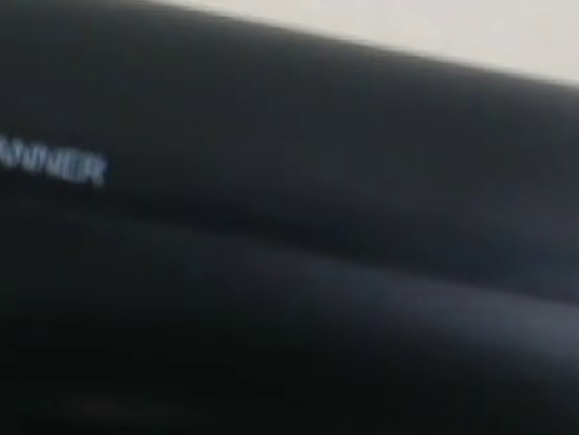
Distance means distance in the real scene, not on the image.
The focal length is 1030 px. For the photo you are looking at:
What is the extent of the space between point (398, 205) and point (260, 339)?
0.56 inches

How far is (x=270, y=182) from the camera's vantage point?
7.5 centimetres

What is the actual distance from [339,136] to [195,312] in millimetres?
17

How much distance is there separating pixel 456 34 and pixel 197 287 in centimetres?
14.1

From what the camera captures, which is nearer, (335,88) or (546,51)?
(335,88)

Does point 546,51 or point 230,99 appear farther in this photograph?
point 546,51

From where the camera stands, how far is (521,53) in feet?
0.666

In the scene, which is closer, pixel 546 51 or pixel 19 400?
pixel 19 400

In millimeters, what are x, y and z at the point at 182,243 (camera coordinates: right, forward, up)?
(-8, 74, -2)

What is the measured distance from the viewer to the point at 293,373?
0.077m

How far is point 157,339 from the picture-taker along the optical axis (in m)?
0.076

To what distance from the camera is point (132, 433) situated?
0.274 feet

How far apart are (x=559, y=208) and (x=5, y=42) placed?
1.70 inches

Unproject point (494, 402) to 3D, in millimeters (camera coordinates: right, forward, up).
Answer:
(15, 78, -14)

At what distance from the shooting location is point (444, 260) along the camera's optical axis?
0.076m

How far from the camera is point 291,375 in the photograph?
0.254ft

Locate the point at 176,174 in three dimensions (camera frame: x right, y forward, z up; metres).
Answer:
(-0.008, 0.075, 0.003)

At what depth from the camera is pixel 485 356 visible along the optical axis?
77 millimetres

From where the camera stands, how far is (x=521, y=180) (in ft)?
0.259

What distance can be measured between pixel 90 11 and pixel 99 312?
0.077ft
